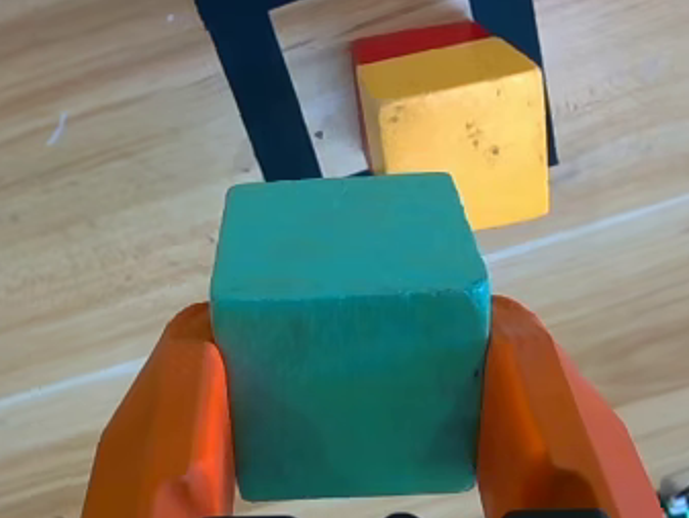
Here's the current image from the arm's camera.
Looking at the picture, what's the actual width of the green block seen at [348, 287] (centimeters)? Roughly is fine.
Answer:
~4 cm.
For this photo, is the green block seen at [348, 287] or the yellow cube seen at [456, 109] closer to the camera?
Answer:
The green block.
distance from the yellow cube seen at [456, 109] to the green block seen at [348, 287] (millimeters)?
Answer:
~86 mm.
